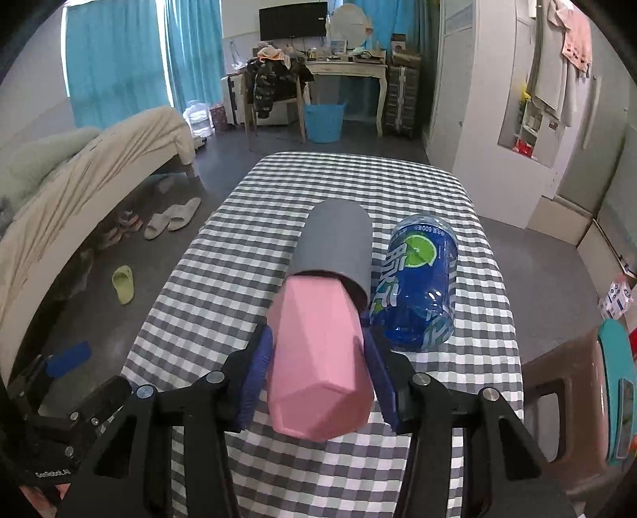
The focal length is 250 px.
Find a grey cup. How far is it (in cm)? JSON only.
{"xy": [338, 243], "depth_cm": 18.9}
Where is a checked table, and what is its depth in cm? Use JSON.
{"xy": [223, 279], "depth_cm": 25.6}
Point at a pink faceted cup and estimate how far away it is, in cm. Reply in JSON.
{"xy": [318, 355], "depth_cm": 10.8}
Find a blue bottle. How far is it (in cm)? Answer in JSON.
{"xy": [418, 287], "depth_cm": 16.4}
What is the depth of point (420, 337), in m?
0.180
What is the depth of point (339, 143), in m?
1.844
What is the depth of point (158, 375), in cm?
18.0
